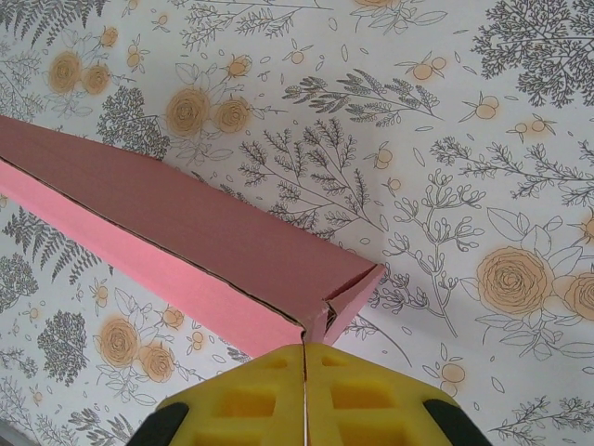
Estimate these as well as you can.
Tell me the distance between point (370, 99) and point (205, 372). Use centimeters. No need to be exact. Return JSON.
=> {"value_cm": 23}
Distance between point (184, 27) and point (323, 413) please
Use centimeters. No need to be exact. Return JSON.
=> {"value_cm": 32}
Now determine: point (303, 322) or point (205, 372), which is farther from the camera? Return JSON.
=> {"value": "point (205, 372)"}
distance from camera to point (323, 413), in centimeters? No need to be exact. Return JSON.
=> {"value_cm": 6}
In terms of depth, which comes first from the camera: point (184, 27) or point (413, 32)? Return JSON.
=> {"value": "point (413, 32)"}
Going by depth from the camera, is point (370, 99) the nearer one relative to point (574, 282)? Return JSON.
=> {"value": false}
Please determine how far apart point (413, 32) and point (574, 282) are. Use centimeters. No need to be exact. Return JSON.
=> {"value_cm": 18}
